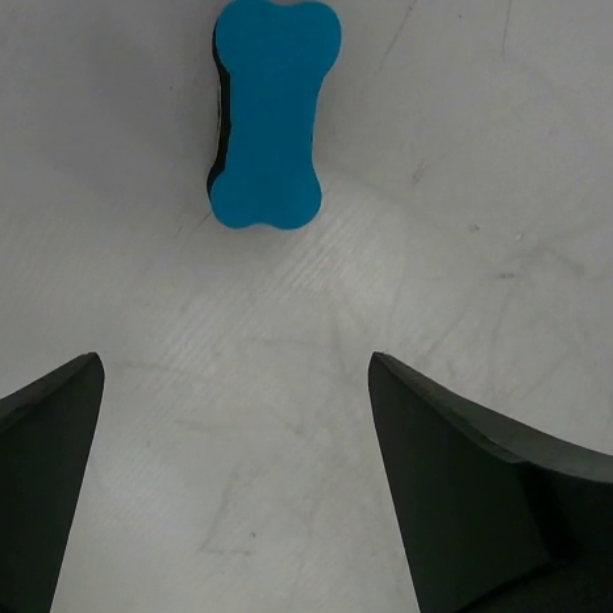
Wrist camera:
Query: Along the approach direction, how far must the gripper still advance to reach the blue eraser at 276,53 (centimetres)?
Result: 8.1 cm
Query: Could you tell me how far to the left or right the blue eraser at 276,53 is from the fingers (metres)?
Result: right: 0.013 m
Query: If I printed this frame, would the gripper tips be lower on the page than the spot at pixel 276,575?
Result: no
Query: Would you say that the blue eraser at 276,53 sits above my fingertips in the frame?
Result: yes
